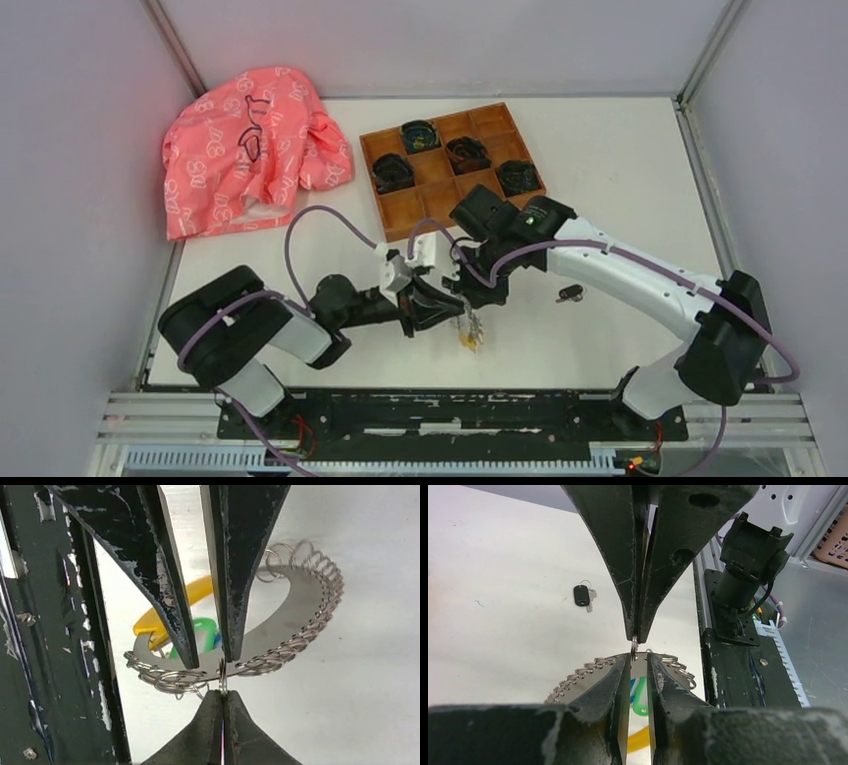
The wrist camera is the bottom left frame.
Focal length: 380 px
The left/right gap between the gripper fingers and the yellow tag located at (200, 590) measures 1.6 centimeters to the left.
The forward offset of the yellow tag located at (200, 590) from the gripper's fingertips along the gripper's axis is 11.3 centimeters.
